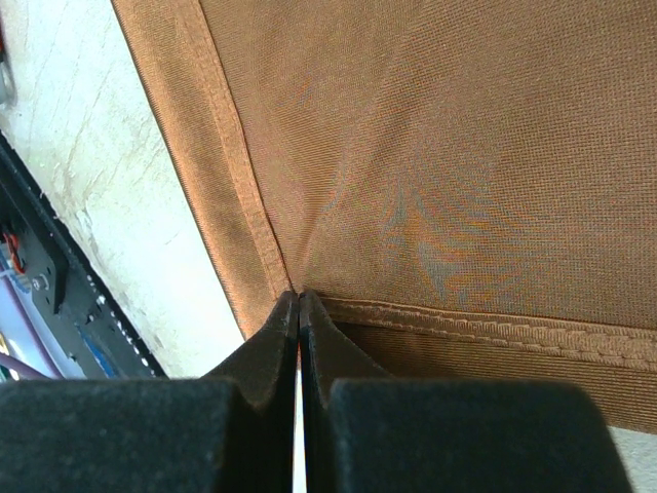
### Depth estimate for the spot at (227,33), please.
5.4 inches

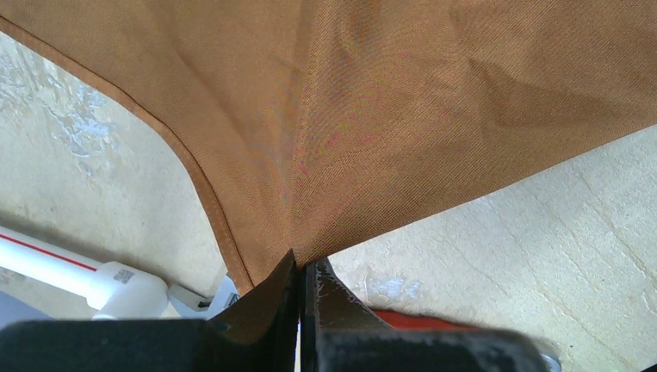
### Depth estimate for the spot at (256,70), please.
6.8 inches

